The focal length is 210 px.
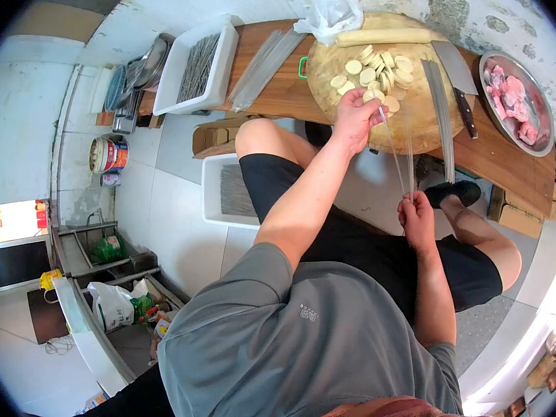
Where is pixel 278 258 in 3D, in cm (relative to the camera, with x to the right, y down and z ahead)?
(0.1, 7.4, 31.1)

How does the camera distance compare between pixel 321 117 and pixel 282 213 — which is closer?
pixel 282 213

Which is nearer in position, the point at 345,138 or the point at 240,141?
the point at 345,138

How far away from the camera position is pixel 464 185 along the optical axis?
576mm

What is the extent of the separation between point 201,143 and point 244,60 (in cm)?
46.2

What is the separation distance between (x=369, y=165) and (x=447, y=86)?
0.474m

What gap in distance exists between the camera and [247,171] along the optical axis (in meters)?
0.469

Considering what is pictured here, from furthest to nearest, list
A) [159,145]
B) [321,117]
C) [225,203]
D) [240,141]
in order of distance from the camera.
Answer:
[159,145] > [225,203] > [321,117] > [240,141]

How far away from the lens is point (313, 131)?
2.558ft

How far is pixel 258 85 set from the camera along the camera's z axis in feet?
2.038

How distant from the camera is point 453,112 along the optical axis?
0.339 meters

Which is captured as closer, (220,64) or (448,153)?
(448,153)

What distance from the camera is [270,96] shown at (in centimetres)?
61.0

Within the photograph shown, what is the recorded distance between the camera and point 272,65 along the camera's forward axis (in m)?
0.598

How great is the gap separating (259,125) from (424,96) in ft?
1.318

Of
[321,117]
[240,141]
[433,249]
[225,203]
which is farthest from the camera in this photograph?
[225,203]

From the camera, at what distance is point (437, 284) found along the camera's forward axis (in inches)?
12.18

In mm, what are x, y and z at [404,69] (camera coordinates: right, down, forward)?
(289, -328, 354)

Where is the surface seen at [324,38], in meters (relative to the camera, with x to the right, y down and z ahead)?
(0.121, -0.458, 0.431)

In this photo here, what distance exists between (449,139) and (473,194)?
38.9 centimetres

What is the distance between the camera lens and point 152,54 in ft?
2.123

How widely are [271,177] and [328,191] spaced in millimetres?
145

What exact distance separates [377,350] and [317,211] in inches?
9.47
